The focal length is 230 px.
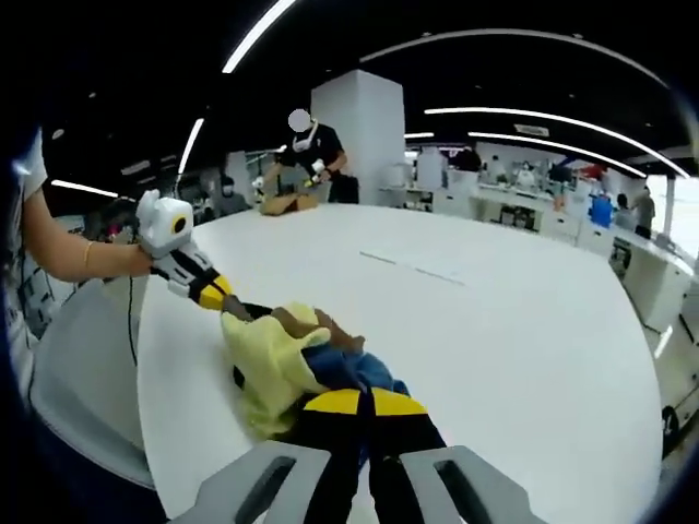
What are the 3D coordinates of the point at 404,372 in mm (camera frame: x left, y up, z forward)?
(-51, -107, 248)

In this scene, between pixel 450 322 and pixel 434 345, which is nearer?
pixel 434 345

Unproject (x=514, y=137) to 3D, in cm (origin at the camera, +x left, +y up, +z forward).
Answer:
(-380.5, 351.4, 394.2)

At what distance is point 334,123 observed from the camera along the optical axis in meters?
2.681

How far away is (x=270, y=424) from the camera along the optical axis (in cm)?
14.6

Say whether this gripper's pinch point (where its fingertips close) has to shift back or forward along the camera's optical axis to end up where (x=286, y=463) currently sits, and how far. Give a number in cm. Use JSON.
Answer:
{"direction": "back", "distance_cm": 7.7}

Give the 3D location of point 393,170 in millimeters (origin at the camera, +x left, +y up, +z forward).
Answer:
(-430, 1392, 2713)

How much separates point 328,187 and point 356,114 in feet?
5.510

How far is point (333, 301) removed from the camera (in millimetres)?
396

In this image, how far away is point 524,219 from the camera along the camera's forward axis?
3590 mm

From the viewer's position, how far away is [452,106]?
3.752 metres

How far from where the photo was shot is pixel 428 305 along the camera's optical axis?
14.49 inches

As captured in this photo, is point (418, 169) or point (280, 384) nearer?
point (280, 384)

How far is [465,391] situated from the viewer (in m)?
0.209

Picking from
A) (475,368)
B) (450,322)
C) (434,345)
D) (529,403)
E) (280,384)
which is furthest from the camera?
(450,322)

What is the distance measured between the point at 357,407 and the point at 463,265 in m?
0.482

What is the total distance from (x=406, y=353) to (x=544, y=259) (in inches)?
21.58

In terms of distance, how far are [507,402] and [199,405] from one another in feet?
1.115

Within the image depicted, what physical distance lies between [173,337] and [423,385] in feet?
1.345

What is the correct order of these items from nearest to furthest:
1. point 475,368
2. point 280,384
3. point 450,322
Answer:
1. point 280,384
2. point 475,368
3. point 450,322

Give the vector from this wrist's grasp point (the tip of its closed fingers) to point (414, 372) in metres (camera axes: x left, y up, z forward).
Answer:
(-0.051, -0.051, 0.119)

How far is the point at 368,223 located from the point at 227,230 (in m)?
0.755

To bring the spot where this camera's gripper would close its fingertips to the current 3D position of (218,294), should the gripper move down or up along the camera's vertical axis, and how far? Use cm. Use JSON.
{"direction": "up", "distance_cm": 3.7}

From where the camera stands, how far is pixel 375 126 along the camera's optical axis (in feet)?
8.601

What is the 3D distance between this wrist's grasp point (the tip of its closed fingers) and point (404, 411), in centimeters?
4.5

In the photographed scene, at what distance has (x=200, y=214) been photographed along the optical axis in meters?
3.841

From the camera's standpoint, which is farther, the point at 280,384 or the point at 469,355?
the point at 469,355
